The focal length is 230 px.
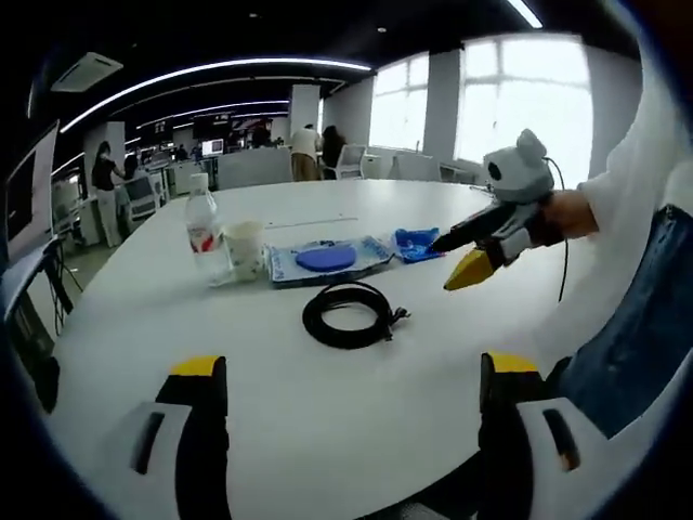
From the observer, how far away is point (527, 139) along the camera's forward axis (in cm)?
16.3

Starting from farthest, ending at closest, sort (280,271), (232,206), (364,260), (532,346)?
(232,206)
(364,260)
(280,271)
(532,346)

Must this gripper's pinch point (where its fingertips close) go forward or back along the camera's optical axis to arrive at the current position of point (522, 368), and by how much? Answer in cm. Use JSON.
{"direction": "back", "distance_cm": 5.0}

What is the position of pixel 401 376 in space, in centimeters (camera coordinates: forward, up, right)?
(21.1, -12.3, 5.0)

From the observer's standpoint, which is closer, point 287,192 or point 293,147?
point 287,192

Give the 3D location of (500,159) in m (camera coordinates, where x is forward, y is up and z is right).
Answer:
(0.192, 0.106, 0.159)

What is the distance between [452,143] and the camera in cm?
249.7

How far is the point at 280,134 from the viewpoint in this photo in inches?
204.17

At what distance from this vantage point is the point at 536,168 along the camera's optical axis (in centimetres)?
16.6

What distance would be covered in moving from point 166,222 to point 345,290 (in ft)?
2.285

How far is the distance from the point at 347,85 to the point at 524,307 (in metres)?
6.296

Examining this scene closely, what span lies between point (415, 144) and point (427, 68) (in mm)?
1366

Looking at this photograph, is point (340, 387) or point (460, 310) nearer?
point (340, 387)

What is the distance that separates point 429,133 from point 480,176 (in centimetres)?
108.0

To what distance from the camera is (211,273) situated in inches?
12.21

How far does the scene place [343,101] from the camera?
488.6 cm

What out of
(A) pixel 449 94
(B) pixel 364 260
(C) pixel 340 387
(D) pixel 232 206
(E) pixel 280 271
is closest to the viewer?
(C) pixel 340 387

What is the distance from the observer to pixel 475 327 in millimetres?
272

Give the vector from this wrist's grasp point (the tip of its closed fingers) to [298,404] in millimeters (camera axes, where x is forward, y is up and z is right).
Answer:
(52, -86, -49)

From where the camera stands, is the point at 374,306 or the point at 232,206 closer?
the point at 374,306

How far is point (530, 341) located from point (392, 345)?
0.682 feet

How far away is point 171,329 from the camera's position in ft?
0.740

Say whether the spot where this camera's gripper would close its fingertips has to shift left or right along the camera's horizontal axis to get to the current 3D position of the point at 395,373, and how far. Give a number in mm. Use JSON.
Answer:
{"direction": "right", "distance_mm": 47}

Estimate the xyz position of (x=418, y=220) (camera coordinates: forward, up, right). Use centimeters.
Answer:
(64.9, 11.1, 19.2)

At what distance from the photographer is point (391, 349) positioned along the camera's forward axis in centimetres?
24.4

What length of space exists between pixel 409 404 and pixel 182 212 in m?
0.889

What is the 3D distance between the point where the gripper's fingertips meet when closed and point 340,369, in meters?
0.114
